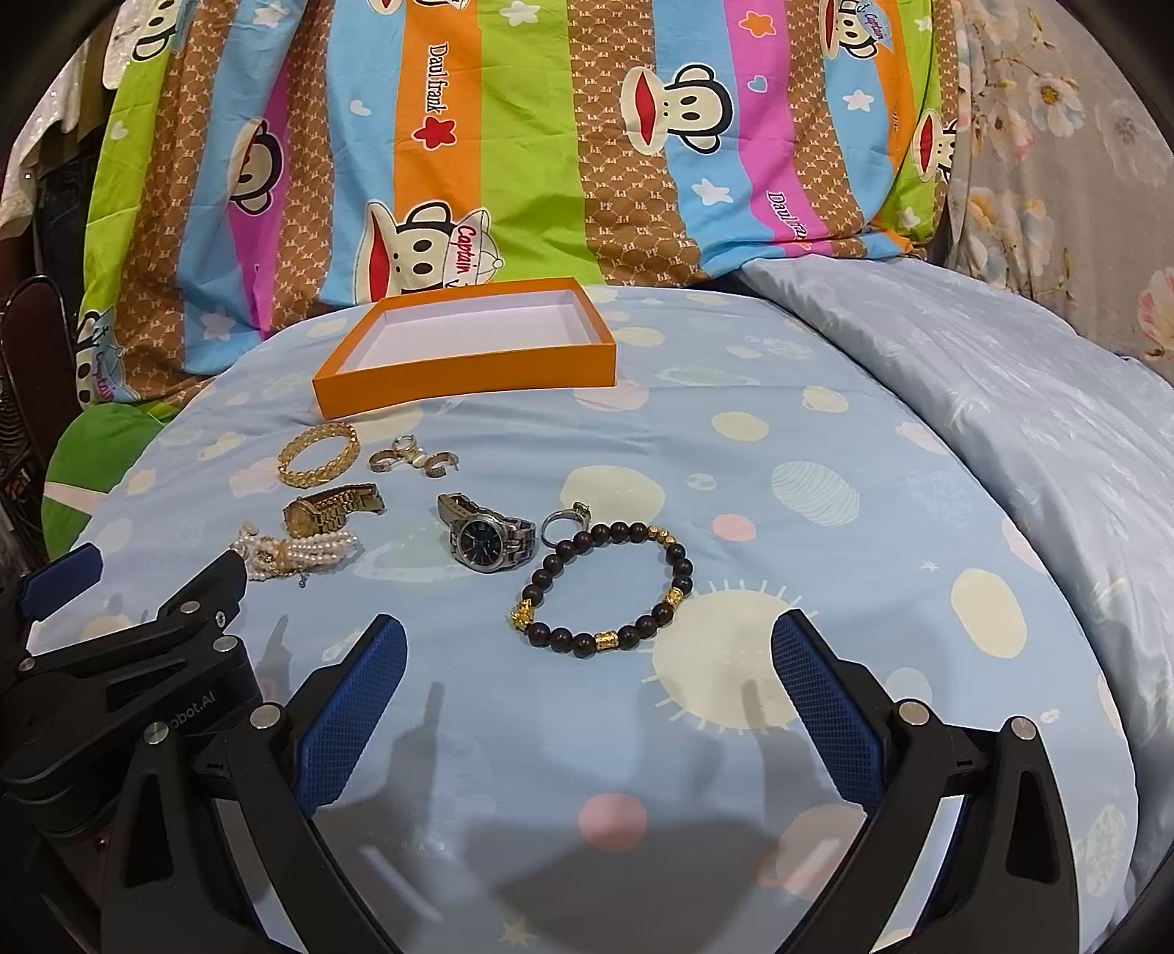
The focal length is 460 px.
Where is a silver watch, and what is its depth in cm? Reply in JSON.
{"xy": [486, 541], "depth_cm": 18.0}
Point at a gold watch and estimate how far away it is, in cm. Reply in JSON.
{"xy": [323, 511], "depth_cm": 19.3}
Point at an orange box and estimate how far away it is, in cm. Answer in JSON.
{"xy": [511, 336], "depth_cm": 37.9}
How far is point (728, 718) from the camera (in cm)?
13.2
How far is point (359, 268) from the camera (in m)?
0.54
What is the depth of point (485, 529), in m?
0.18
